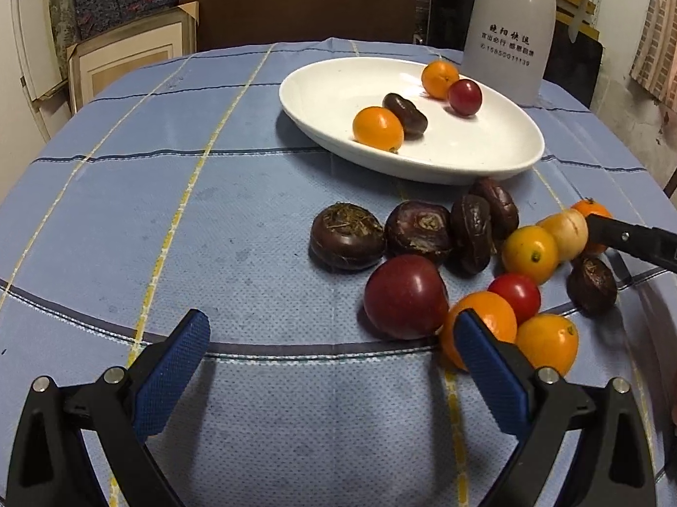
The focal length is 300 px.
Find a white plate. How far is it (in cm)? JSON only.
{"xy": [326, 104], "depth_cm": 28.5}
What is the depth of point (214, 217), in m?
0.188
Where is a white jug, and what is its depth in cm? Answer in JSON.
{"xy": [511, 11], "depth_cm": 27.5}
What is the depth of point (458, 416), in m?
0.108
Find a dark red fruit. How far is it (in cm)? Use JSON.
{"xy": [406, 296], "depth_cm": 11.6}
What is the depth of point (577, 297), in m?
0.143
